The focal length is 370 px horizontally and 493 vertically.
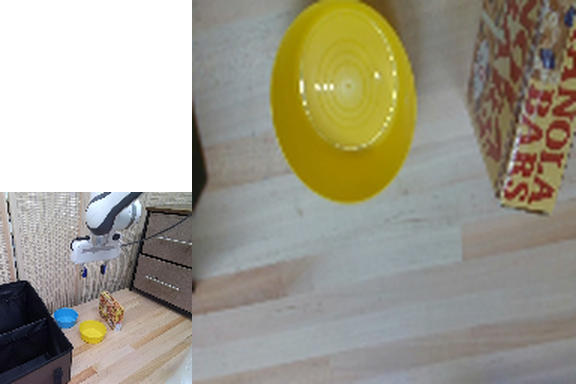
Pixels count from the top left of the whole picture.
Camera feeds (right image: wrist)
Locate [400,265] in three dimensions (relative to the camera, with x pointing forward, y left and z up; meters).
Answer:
(0.406, -0.018, -0.061)

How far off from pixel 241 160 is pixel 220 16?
102 millimetres

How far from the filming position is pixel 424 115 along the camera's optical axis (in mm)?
356

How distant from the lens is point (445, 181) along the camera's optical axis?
37.5 centimetres

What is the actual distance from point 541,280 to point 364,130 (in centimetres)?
23.1

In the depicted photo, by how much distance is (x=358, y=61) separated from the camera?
13.61 inches

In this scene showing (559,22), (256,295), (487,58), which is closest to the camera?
(559,22)

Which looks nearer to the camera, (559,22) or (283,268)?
(559,22)

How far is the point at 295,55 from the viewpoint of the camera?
0.338 metres

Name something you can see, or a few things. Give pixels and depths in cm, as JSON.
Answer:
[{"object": "yellow bowl", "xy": [343, 97], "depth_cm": 35.5}]

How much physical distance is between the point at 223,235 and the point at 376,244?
163 millimetres

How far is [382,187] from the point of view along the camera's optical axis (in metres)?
0.331

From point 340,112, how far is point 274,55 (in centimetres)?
7.0

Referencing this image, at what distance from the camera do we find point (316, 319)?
0.431 m

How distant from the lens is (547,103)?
0.219 m

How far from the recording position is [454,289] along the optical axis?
416 millimetres

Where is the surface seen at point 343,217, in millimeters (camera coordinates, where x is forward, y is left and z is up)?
(389, 43, -21)

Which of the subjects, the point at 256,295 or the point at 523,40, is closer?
the point at 523,40
